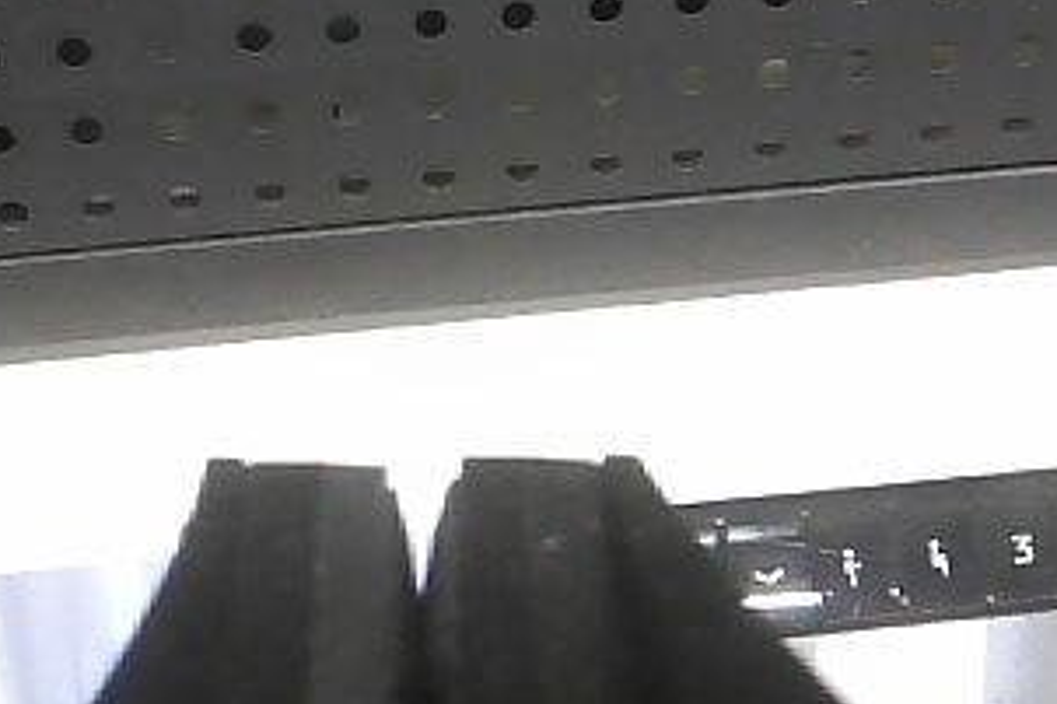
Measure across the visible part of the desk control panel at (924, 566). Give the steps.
Real size ≈ 2.6 cm
Edges: (917, 485), (930, 621)
Size in the image = √((930 - 917)² + (621 - 485)²) = 137 px
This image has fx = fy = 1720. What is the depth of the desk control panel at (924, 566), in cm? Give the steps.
Distance = focal length × real size / size in the image = 1720 × 2.6 / 137 = 32.6 cm
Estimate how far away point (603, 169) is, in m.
0.336
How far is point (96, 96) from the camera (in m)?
0.319
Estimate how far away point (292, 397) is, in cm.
33.5
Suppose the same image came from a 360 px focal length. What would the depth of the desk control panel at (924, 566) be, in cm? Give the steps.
Distance = focal length × real size / size in the image = 360 × 2.6 / 137 = 6.8 cm
